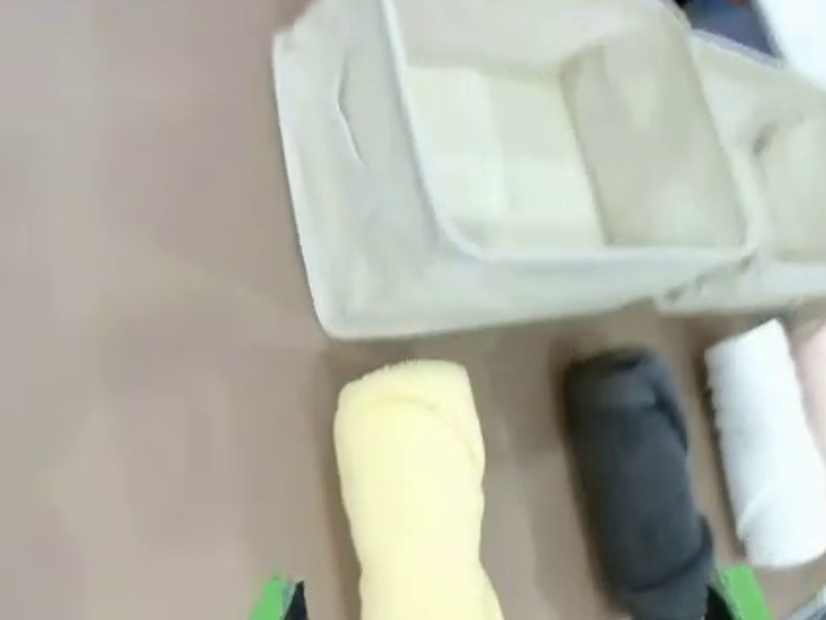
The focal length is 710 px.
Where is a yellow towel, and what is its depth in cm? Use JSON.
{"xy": [420, 575], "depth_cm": 35.6}
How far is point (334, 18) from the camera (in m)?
0.371
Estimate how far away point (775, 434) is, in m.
0.578
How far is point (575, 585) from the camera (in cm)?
49.7
